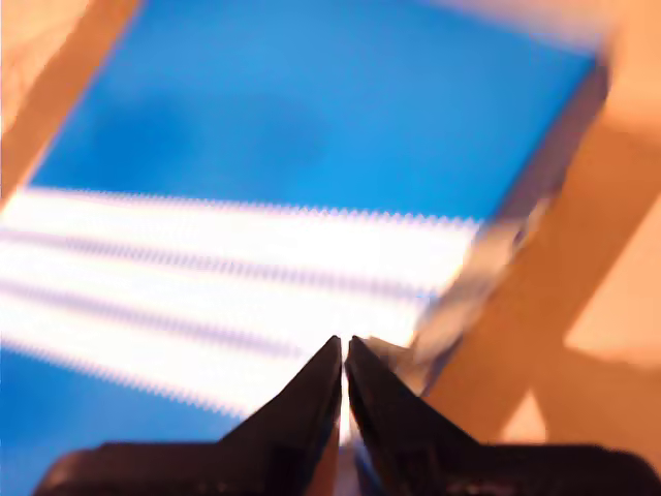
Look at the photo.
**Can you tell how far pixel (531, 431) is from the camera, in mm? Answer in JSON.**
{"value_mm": 218}

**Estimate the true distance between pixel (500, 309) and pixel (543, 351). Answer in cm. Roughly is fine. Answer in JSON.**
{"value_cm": 3}

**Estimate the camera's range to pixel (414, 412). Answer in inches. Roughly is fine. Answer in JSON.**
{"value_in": 3}

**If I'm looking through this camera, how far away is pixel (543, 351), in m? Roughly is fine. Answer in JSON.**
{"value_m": 0.23}

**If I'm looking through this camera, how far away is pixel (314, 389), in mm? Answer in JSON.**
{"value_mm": 97}

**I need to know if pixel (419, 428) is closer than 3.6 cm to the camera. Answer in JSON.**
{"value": false}

